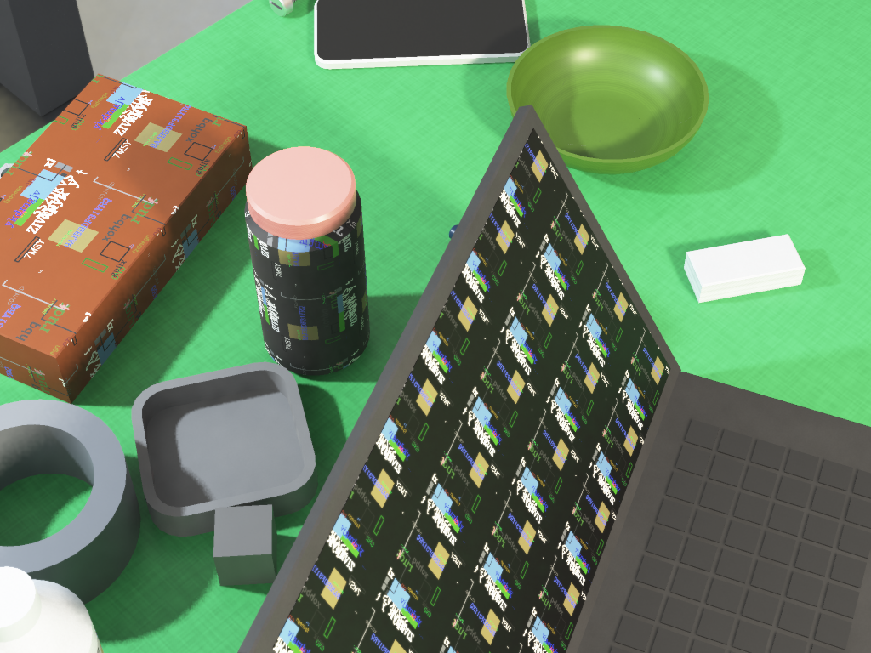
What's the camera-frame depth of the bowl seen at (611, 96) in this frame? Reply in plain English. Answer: 105.1 centimeters or so.
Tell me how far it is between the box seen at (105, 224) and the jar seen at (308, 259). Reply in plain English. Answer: roughly 16.9 centimeters
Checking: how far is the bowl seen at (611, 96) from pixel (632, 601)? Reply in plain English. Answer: Just about 39.4 centimeters.
